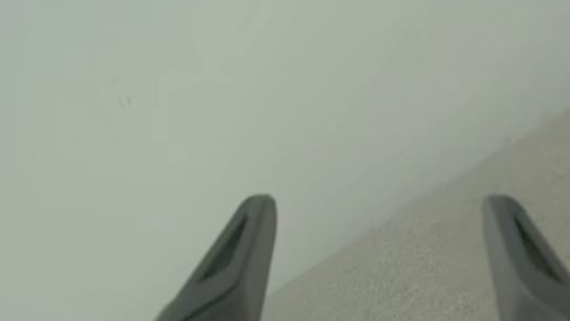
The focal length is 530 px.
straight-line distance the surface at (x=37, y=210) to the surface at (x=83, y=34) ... 30.1 cm
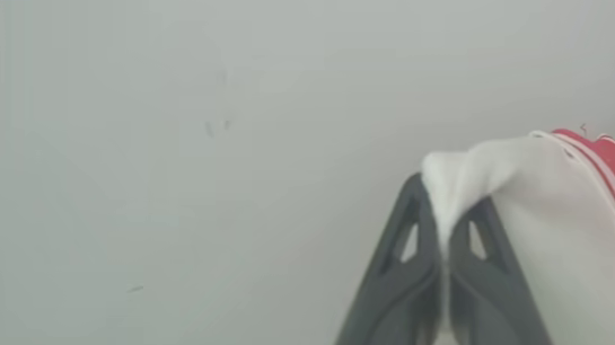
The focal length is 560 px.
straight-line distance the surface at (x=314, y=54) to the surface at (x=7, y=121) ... 19.2 cm
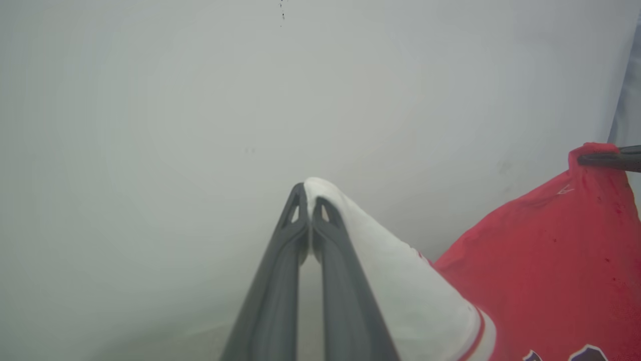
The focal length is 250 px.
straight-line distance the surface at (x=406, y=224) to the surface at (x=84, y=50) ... 77.1 cm
